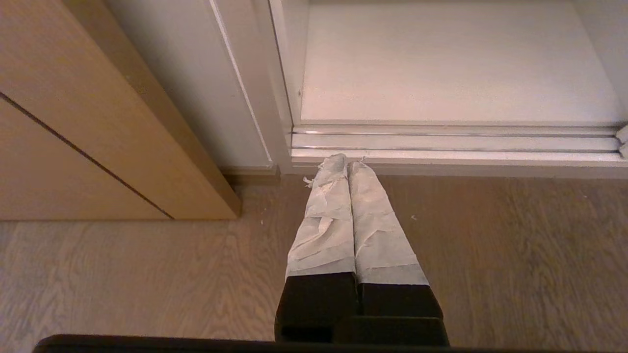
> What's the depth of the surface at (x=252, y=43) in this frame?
Looks like 43.9 centimeters.
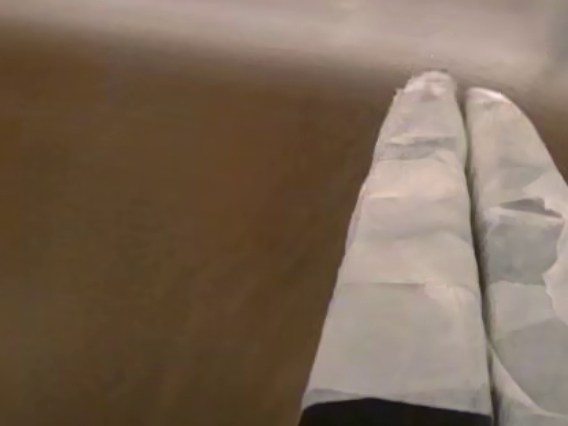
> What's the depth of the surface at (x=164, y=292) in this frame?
Looks like 95.1 centimeters.
